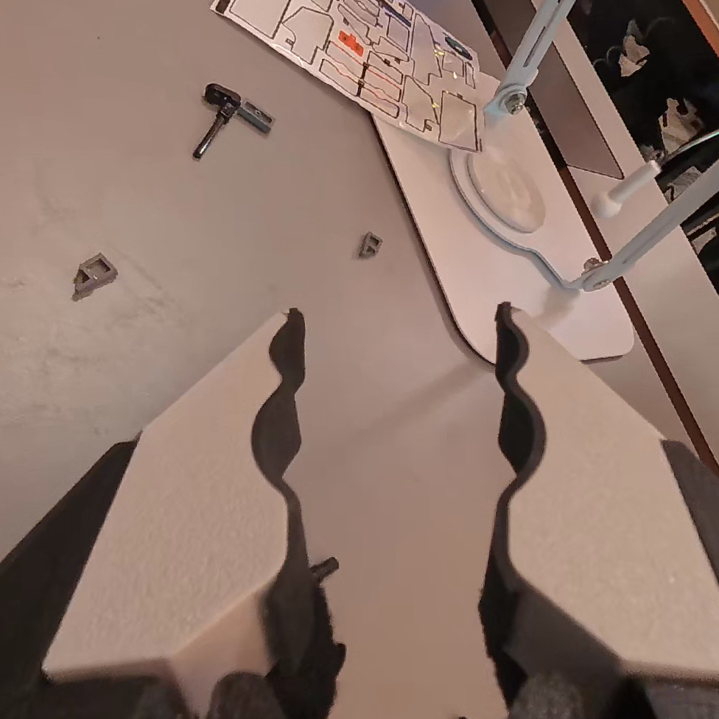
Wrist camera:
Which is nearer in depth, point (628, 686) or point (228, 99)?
Point (628, 686)
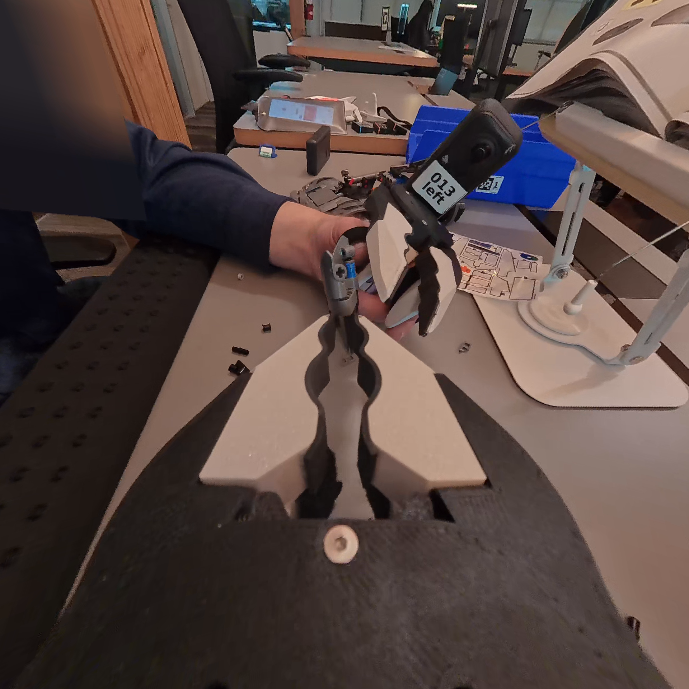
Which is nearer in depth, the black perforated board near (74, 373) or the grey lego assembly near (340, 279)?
The grey lego assembly
